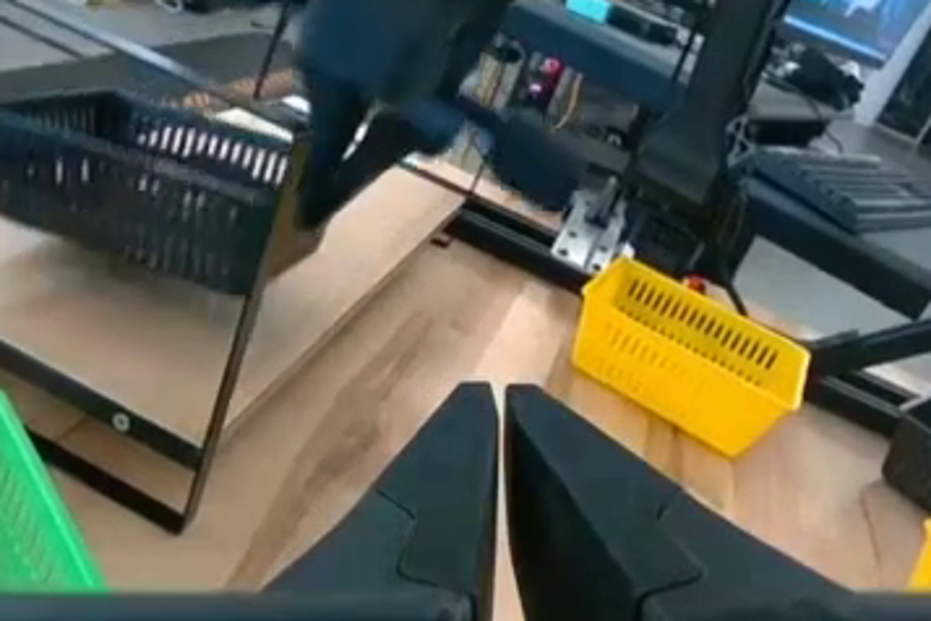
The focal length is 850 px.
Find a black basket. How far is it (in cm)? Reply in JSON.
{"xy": [123, 173], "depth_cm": 35.6}
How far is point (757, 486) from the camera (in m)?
0.55
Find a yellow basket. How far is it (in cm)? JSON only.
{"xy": [687, 356], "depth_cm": 53.3}
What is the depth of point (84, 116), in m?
0.44
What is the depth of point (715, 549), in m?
0.06
